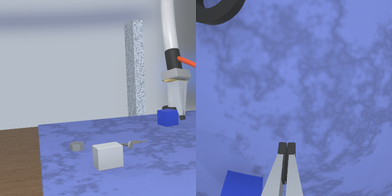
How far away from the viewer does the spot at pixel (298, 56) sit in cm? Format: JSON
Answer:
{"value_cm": 13.1}
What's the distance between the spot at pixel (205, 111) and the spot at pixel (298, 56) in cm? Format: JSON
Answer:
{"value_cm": 11.1}
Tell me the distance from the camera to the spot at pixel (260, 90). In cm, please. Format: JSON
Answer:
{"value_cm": 13.8}
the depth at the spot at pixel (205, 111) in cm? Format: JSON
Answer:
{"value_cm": 14.0}
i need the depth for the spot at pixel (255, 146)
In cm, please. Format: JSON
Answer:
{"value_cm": 16.0}
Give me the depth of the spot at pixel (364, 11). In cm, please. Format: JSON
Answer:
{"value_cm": 12.0}
